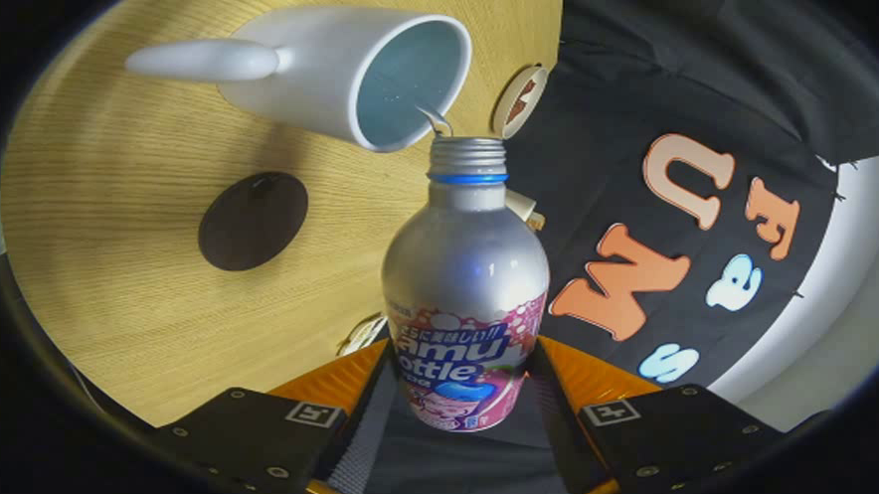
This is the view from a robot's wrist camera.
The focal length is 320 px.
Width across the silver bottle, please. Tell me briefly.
Close to 5.9 centimetres.
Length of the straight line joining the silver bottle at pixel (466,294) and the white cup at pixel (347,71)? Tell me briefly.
Best guess: 8.8 centimetres.
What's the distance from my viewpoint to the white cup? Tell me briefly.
The depth is 8.3 centimetres.
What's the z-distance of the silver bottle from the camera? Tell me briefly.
9.9 centimetres from the camera.
